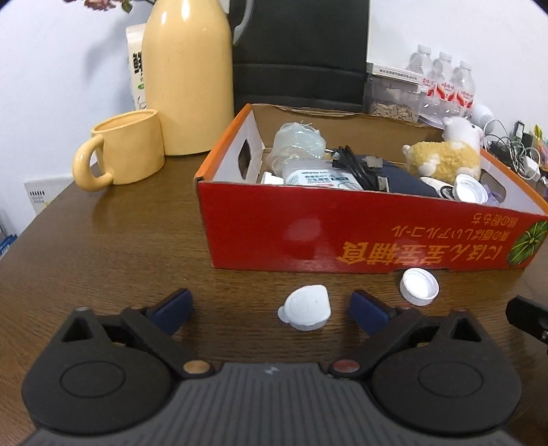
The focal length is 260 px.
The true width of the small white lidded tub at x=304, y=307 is 3.2 centimetres.
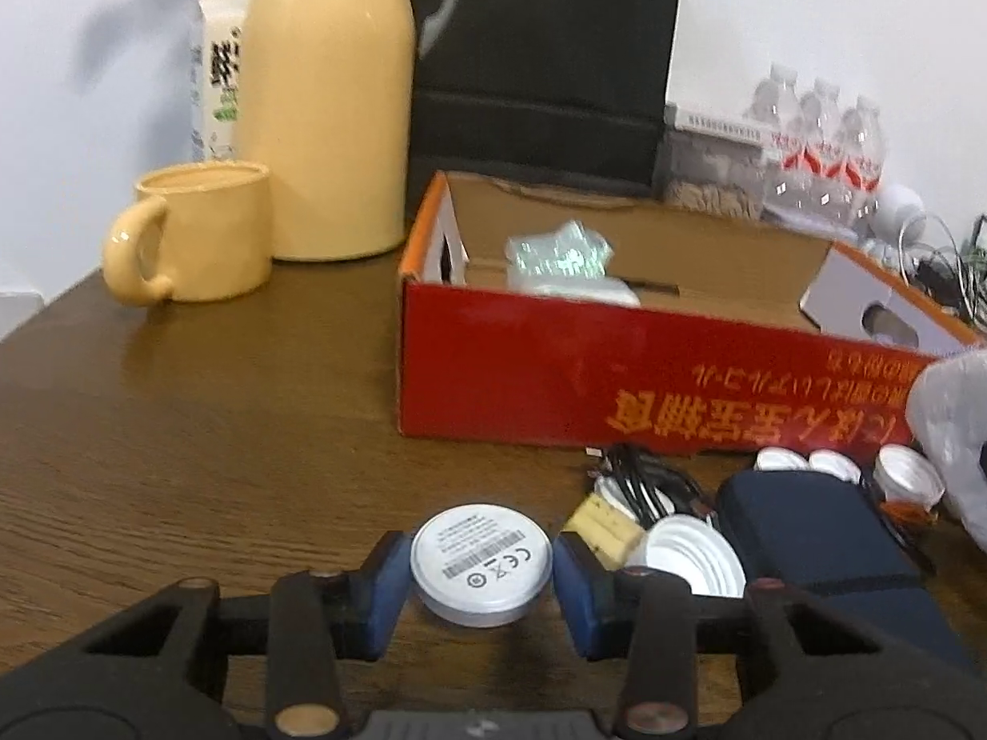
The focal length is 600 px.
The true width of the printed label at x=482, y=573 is 2.2 centimetres.
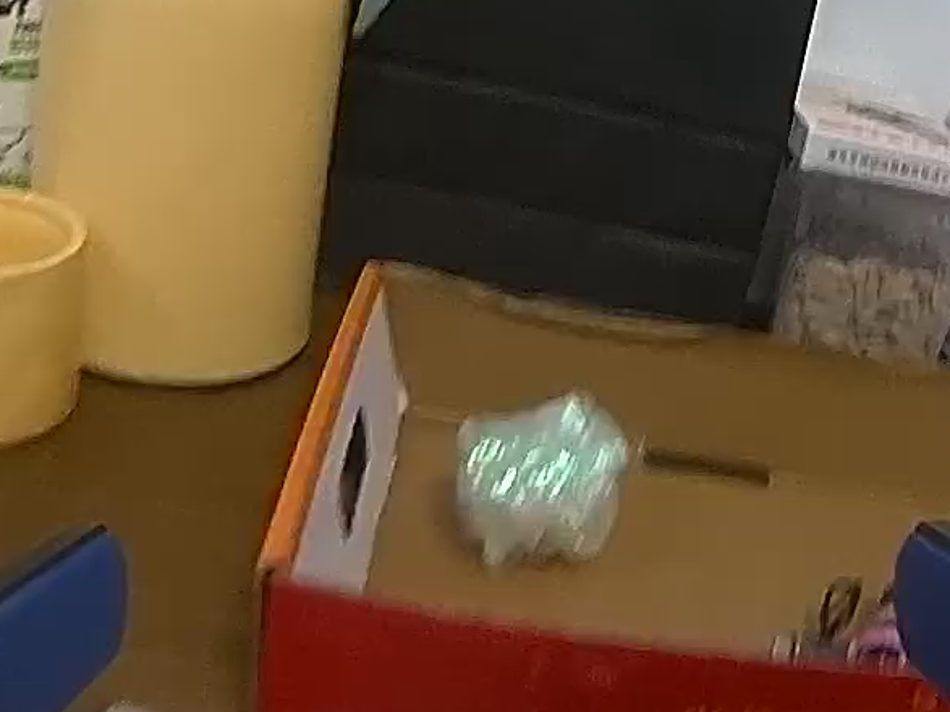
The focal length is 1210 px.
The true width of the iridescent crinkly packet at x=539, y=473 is 6.1 centimetres.
